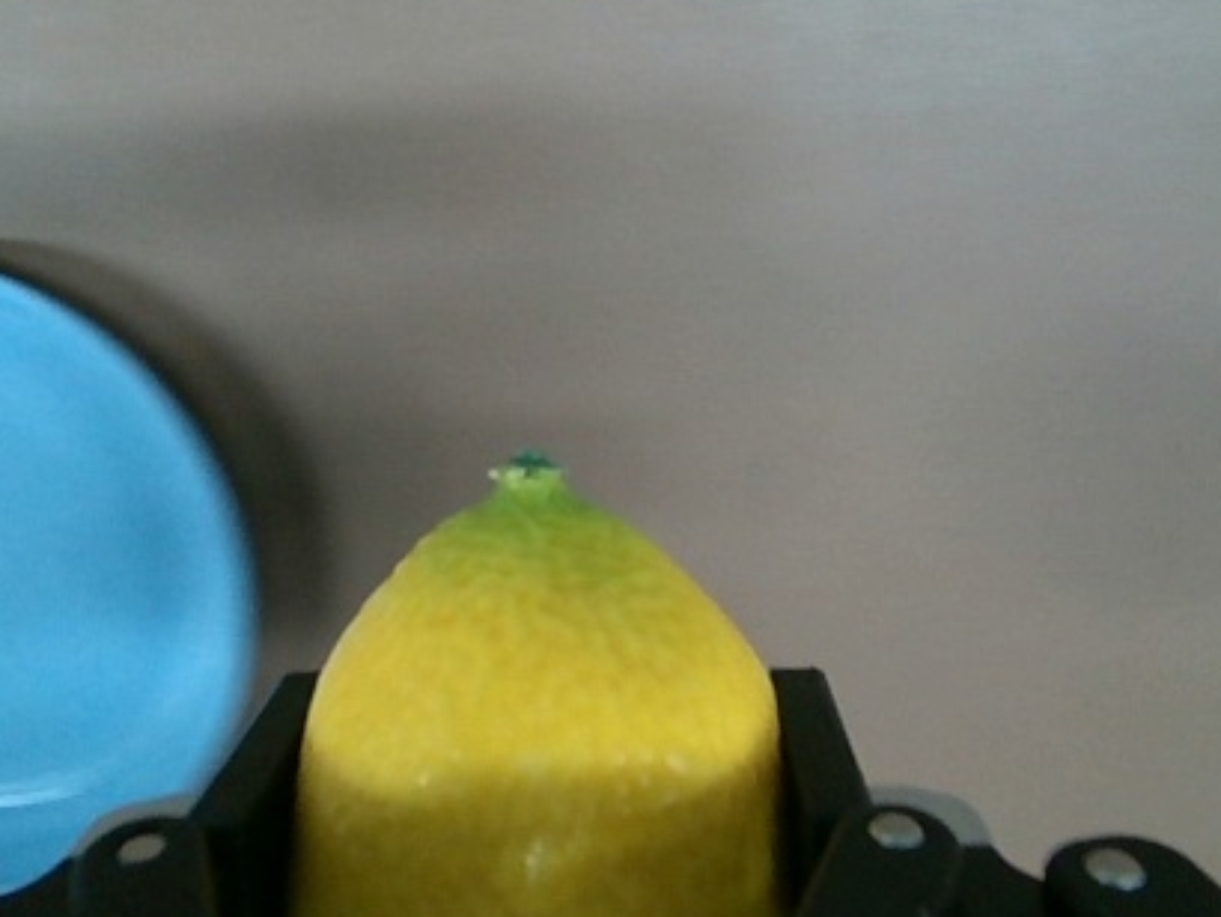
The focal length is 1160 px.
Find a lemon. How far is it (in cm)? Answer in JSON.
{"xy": [540, 763], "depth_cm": 11.3}
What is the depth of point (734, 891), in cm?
11.6
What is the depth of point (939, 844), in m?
0.110
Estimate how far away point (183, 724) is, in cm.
33.7
